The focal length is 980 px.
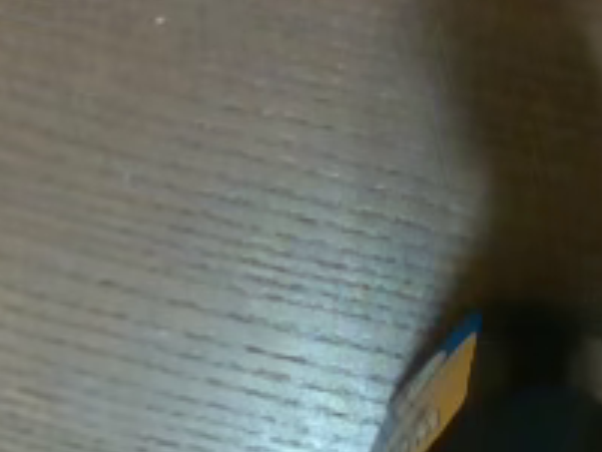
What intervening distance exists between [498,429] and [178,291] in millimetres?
92

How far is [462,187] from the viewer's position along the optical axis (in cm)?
17.6

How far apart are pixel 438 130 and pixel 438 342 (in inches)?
1.55

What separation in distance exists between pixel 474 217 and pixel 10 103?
0.09 m

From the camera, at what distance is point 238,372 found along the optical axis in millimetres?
191

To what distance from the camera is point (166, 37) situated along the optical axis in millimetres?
182

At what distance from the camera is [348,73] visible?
6.95 inches

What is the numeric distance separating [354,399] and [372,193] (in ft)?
0.13

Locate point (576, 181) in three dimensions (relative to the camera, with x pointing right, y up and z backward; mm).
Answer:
(49, 8, -172)

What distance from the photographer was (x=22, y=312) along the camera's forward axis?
0.20 m

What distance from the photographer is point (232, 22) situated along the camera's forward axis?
179 millimetres

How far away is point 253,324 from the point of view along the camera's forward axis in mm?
189

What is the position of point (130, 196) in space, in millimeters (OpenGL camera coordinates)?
(-31, 5, -189)

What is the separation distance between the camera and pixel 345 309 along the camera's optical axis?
18.5 cm

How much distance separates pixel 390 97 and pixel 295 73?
0.057 ft

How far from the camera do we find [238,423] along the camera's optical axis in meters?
0.19

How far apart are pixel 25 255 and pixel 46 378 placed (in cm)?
2.5

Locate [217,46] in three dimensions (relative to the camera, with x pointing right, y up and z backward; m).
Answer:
(-0.014, 0.031, -0.181)
